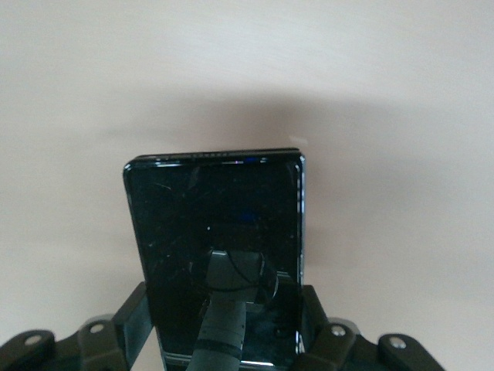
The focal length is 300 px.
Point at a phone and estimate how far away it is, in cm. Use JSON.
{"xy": [218, 216], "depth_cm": 12.2}
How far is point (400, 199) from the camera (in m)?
0.194
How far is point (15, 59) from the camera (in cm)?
18.2
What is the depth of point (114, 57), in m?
0.177
